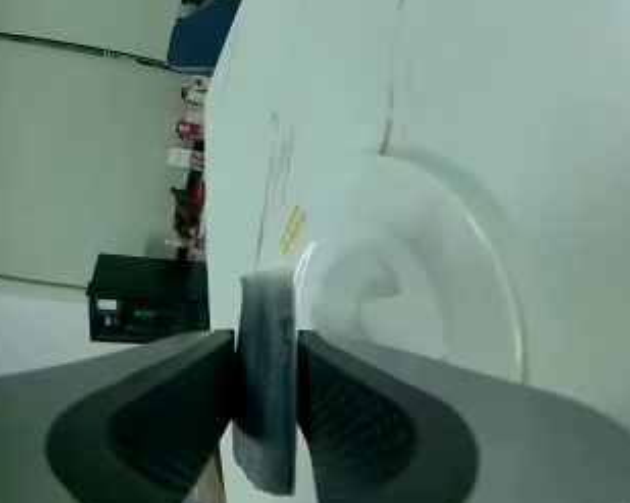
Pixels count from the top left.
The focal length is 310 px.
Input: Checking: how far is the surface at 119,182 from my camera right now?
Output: 1.907 m
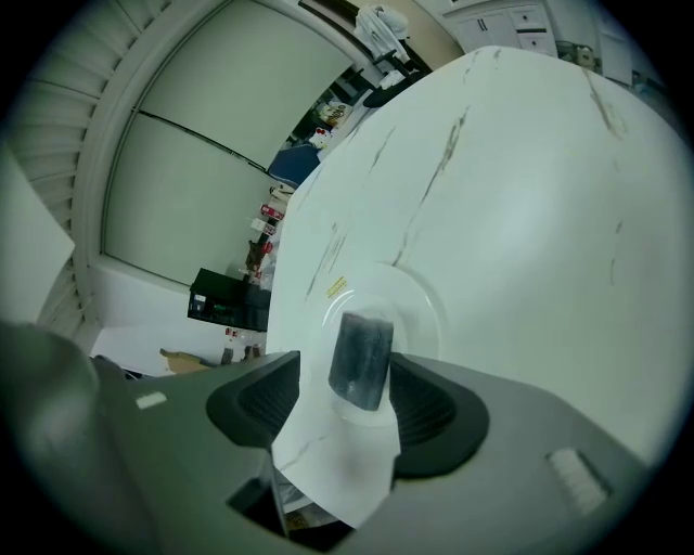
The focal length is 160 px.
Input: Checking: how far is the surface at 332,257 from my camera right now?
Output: 0.238 m
